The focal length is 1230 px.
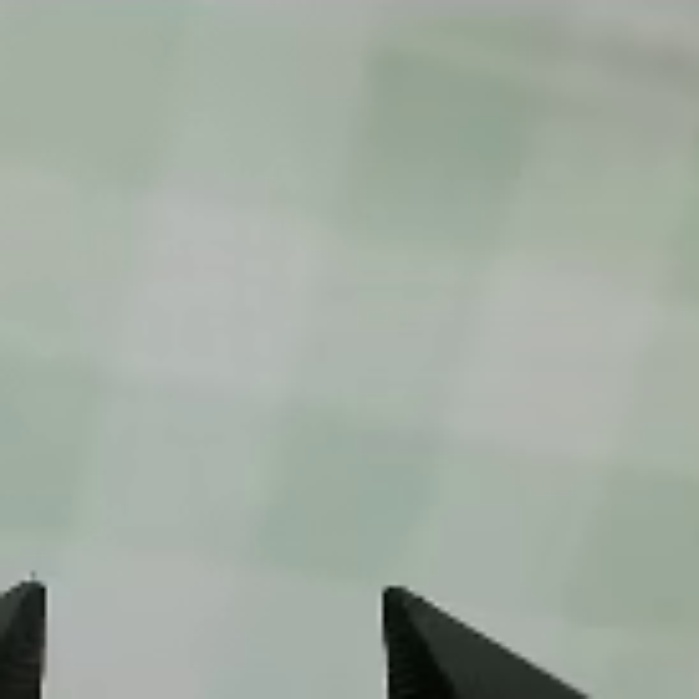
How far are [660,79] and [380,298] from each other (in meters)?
0.076

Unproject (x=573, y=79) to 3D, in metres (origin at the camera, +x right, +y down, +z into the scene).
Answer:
(0.047, -0.057, 0.271)

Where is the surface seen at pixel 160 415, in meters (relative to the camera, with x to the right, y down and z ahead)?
(-0.040, 0.014, 0.261)

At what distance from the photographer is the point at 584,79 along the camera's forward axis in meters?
0.271

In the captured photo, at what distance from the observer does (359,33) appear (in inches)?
10.21

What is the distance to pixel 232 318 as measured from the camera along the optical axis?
26.1cm

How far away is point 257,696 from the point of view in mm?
274

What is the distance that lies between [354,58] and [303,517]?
0.099m

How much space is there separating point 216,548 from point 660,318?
112mm

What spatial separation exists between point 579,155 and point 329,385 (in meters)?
0.073

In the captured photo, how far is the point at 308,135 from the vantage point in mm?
260

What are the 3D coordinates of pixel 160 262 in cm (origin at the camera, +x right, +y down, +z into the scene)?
(-3.9, -1.8, 25.6)

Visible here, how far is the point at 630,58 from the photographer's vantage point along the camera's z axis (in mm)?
273

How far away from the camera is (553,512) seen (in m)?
0.284

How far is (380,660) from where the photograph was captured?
11.01 inches

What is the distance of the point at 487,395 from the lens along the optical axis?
27.7 centimetres

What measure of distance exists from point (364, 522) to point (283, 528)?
1.9 centimetres

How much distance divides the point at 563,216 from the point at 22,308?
0.118 meters
